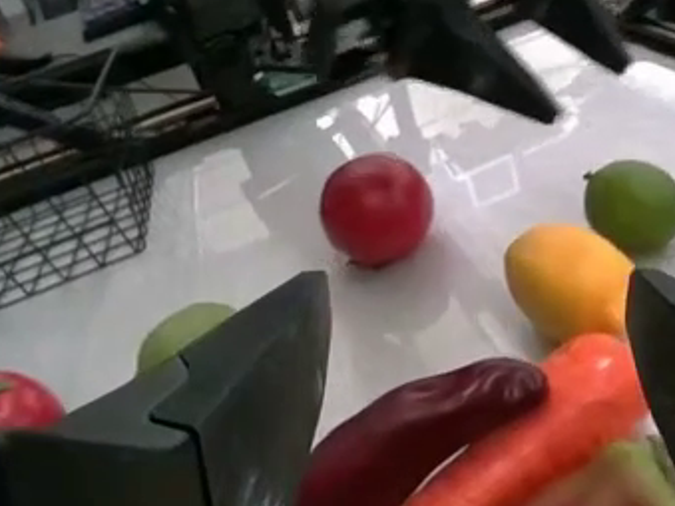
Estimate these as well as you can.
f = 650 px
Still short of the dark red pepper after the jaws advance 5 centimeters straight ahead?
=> Yes
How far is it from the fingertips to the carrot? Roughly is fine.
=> ~15 centimeters
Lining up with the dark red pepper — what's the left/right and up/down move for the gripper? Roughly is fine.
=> Left 3 centimeters, down 11 centimeters
